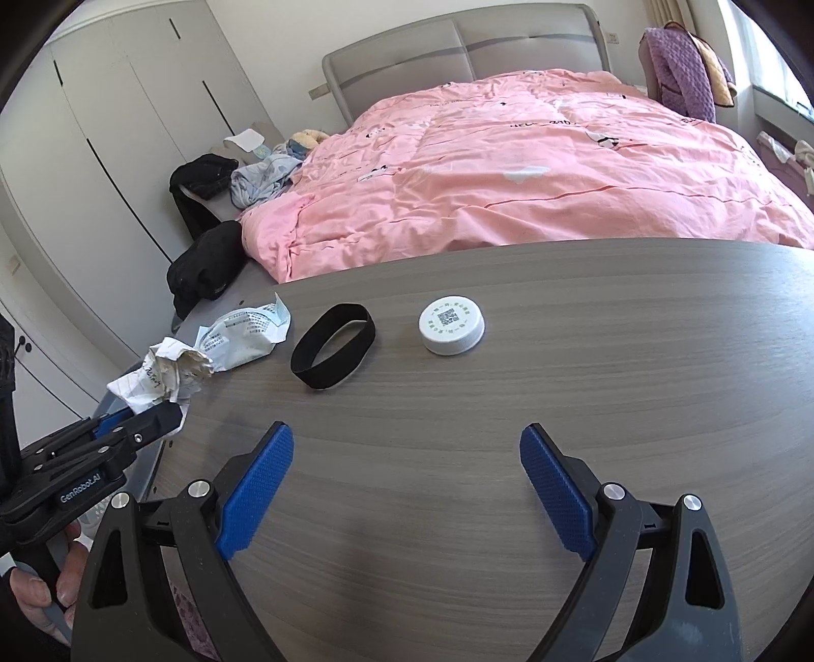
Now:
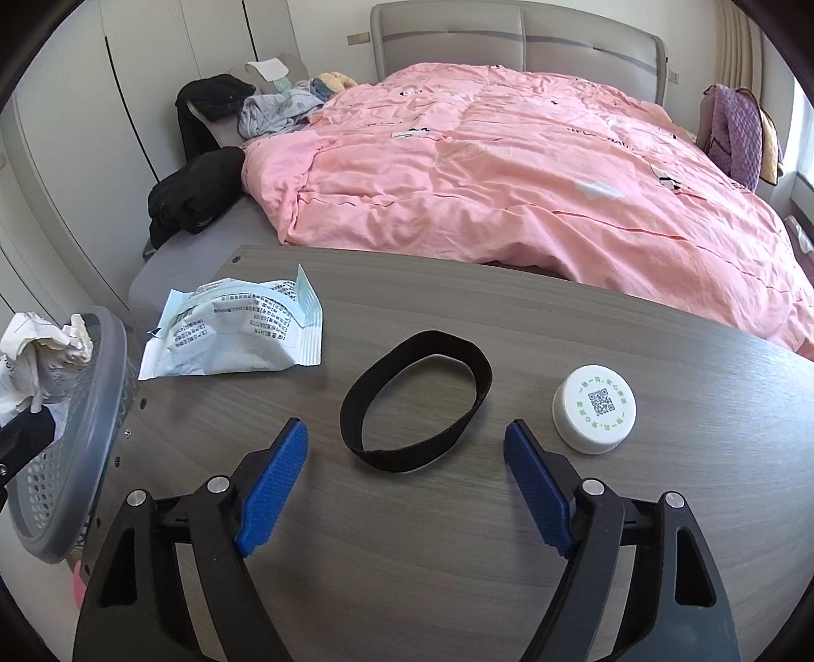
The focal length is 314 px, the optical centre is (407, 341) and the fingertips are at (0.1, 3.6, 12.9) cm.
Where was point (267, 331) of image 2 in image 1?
[256, 330]
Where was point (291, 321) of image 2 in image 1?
[270, 322]
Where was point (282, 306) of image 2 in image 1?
[263, 316]
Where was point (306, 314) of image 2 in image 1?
[281, 319]
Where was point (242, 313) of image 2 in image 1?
[242, 325]
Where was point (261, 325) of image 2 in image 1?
[252, 327]
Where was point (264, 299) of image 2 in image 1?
[252, 313]
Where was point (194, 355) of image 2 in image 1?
[218, 356]
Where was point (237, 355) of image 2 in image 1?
[242, 352]
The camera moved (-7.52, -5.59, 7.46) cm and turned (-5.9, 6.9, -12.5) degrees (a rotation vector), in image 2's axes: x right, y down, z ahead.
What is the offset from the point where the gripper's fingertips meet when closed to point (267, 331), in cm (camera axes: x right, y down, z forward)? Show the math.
In image 1: (256, 330)
Lens distortion: too large to triangulate
Depth by eye ≈ 13.6 cm
Right of the camera ≈ -6.5 cm
Down from the camera ≈ -0.4 cm
Offset = (right, down, depth) - fingertips = (-6.5, -0.4, 13.6) - (0.1, 3.6, 12.9) = (-6.6, -4.0, 0.7) cm
Between the fingers? no
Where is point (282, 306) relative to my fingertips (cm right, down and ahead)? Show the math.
In image 1: (263, 316)
Lens distortion: too large to triangulate
Depth by eye ≈ 14.6 cm
Right of the camera ≈ -6.2 cm
Down from the camera ≈ -1.7 cm
Offset = (right, down, depth) - fingertips = (-6.2, -1.7, 14.6) - (0.1, 3.6, 12.9) = (-6.3, -5.3, 1.7) cm
Between the fingers? no
